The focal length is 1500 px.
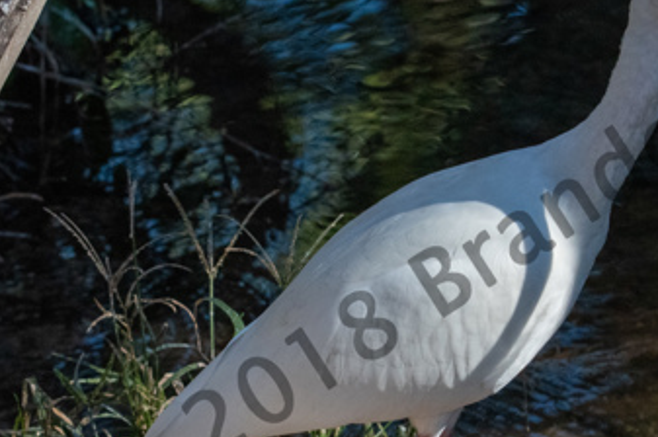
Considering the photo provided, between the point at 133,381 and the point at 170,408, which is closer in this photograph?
the point at 170,408

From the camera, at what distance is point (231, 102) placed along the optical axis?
8165 millimetres

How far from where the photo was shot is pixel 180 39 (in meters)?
9.00

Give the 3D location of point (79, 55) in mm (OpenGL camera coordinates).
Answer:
(-1350, 883, -8359)

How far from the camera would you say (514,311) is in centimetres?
364

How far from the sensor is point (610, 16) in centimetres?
851

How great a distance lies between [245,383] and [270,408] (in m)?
0.10

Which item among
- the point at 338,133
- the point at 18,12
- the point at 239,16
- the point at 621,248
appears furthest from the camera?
the point at 239,16

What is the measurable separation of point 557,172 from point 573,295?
319 millimetres

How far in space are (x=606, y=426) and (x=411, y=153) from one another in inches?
88.5

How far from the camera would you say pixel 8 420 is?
18.7ft

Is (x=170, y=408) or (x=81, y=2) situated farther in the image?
(x=81, y=2)

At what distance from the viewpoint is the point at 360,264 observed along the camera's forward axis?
370 centimetres

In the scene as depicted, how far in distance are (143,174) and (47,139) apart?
74 cm

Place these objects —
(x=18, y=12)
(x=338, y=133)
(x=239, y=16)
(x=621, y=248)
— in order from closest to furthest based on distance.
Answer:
(x=18, y=12)
(x=621, y=248)
(x=338, y=133)
(x=239, y=16)

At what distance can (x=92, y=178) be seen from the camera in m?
7.59

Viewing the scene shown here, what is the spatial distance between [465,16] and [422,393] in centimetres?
530

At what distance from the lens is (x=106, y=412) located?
504 cm

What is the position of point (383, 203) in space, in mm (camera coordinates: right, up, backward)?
(144, 38, -3963)

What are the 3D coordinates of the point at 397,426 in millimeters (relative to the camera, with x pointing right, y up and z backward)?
(226, -689, -4956)

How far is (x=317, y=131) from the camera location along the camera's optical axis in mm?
7684

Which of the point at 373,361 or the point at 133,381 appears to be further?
the point at 133,381

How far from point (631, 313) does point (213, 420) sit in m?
2.72
